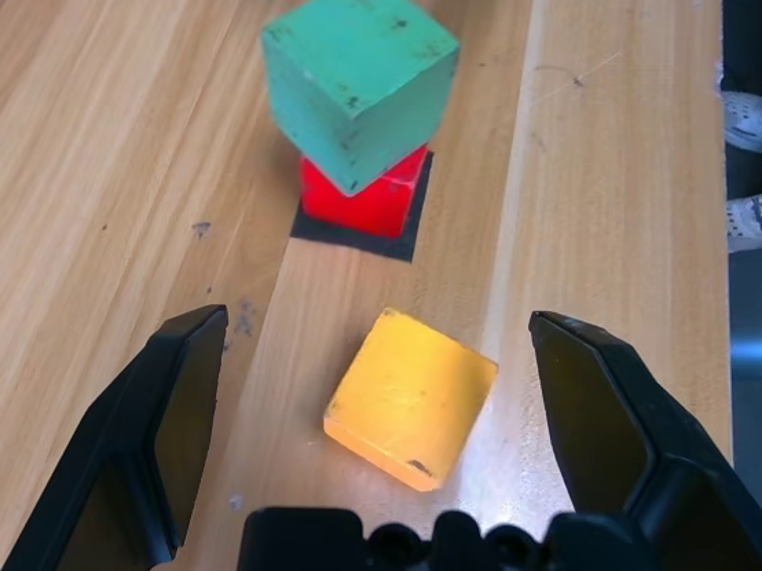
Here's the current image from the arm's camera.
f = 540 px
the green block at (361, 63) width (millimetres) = 57
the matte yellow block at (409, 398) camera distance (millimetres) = 156
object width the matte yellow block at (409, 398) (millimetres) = 38
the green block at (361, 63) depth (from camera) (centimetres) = 14.9
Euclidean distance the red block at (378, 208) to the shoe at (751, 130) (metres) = 1.307
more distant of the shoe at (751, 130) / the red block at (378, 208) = shoe
